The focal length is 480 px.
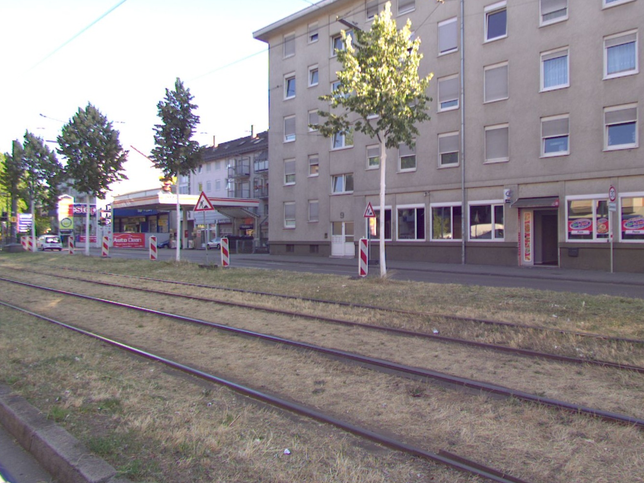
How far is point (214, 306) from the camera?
10052 millimetres

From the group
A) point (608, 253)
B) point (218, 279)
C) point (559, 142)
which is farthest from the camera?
point (559, 142)

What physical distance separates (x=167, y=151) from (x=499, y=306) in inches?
628

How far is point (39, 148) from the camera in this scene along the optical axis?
34.3 meters

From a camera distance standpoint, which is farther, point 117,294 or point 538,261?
point 538,261

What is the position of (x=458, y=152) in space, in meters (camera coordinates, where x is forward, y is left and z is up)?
(22.42, -6.47, 4.10)

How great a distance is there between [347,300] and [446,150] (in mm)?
14855

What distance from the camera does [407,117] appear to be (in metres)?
12.0

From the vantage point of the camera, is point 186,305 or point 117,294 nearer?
point 186,305

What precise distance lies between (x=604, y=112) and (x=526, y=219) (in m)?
5.11

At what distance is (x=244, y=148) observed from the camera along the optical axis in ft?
210

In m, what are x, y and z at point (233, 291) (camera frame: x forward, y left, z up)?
(12.56, 2.20, -1.21)

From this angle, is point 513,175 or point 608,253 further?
point 513,175

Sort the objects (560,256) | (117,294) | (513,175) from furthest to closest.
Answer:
(560,256)
(513,175)
(117,294)

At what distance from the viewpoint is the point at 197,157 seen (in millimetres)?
20618

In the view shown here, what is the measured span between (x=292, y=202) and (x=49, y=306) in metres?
21.3

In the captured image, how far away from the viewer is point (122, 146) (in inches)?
1135

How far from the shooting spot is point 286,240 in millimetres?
31439

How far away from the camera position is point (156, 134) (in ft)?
66.7

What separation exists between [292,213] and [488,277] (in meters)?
16.2

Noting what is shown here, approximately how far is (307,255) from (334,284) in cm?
1716

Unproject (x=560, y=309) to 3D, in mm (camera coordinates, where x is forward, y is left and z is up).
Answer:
(7992, -4082, -1139)

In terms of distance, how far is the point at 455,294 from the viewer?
1017 cm
